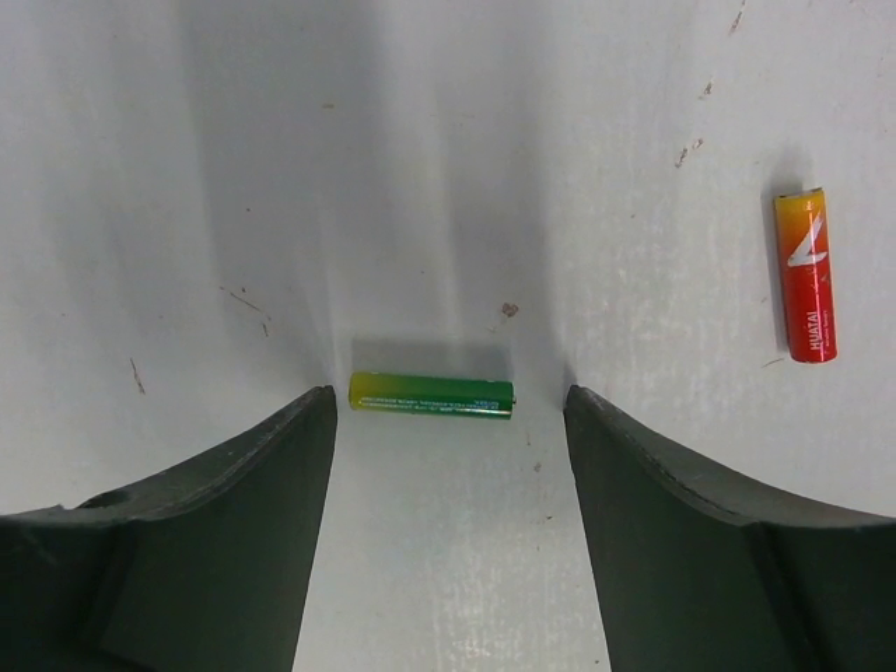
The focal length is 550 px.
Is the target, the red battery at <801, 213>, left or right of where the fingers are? Right
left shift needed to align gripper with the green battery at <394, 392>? Yes
